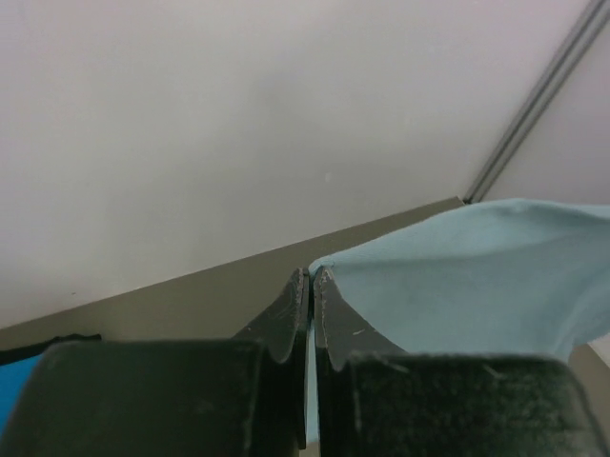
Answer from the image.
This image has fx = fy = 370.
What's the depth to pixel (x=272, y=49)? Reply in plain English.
Close to 41.6 cm.

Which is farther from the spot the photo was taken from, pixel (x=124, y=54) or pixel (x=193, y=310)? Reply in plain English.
That would be pixel (x=193, y=310).

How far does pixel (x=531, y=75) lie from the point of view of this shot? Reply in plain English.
I'd estimate 65.7 cm.

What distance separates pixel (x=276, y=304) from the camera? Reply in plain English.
I'd say 10.3 cm.

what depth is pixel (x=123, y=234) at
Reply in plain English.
53.6 cm from the camera.

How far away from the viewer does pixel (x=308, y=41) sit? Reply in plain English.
Depth: 42.6 cm.

